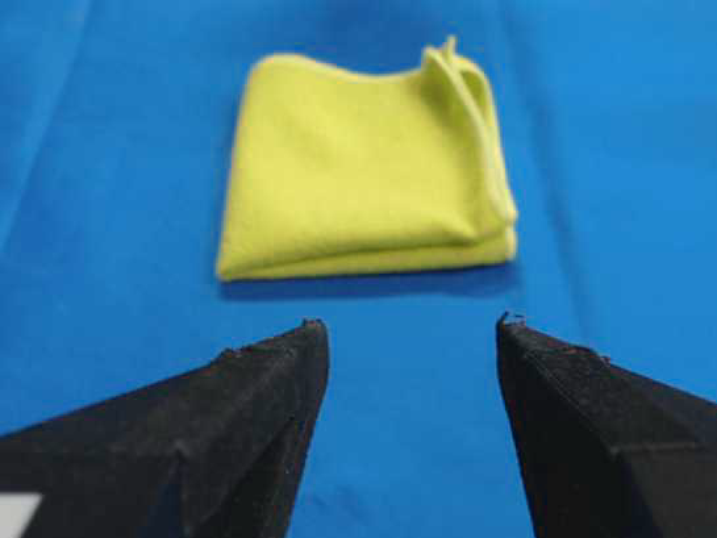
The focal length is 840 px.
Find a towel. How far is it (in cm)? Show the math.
Location: (366, 163)
Opposite edges: (231, 170), (501, 149)
Size in the image = √((501 − 231)² + (170 − 149)²) = 271 px
Actual size ≈ 13.8 cm
Distance from the camera = focal length × actual size ÷ size in the image = 840 × 13.8 ÷ 271 = 42.8 cm
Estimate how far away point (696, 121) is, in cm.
46.4
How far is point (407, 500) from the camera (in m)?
0.316
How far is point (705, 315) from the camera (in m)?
0.370
